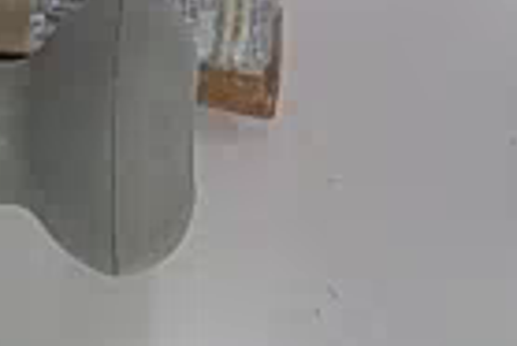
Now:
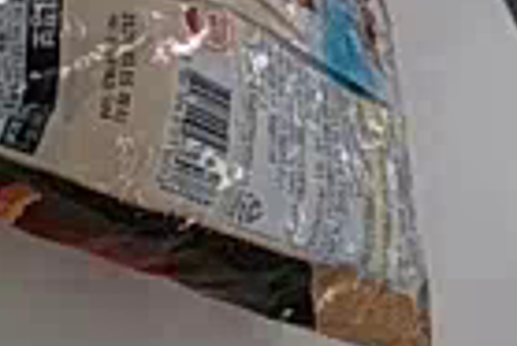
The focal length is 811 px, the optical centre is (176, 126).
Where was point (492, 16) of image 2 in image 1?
out of view
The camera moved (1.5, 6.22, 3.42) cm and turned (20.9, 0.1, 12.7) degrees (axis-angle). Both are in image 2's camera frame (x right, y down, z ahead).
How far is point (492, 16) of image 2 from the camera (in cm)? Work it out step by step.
Same point in image 1: out of view, so can't triangulate
Depth by eye: about 50.1 cm
